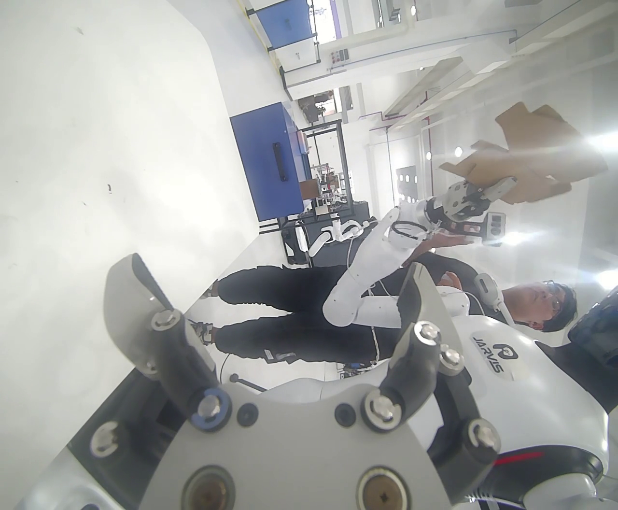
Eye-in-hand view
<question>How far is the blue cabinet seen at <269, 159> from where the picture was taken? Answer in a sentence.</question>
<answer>The scene depth at the blue cabinet seen at <269, 159> is 85.9 cm.</answer>
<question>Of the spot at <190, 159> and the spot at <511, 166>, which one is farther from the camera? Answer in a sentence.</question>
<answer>Looking at the spot at <511, 166> and the spot at <190, 159>, the one further back is the spot at <190, 159>.</answer>
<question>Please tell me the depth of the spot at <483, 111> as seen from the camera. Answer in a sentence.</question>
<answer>The depth of the spot at <483, 111> is 484.2 cm.</answer>
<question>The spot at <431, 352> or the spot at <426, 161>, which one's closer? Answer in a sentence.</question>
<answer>Of the two, the spot at <426, 161> and the spot at <431, 352>, the one nearest the camera is the spot at <431, 352>.</answer>
